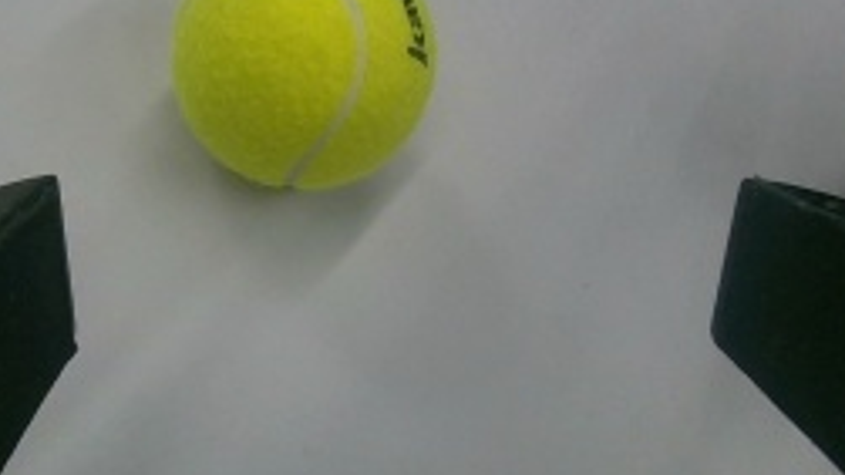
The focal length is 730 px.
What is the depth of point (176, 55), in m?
0.174
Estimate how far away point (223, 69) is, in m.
0.162
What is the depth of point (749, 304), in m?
0.094
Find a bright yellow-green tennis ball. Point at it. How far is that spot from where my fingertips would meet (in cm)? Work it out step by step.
Where the fingertips would meet: pixel (382, 212), depth ~ 11.2 cm
Bright yellow-green tennis ball: pixel (304, 38), depth ~ 15.7 cm
Forward = object depth - fingertip depth = 15.7 - 11.2 = 4.5 cm
Right of the fingertips ~ -1.3 cm
Down from the fingertips ~ -3.6 cm
Total distance = sqrt(forward**2 + right**2 + down**2) = sqrt(4.5**2 + (-1.3)**2 + (-3.6)**2) = 5.9 cm
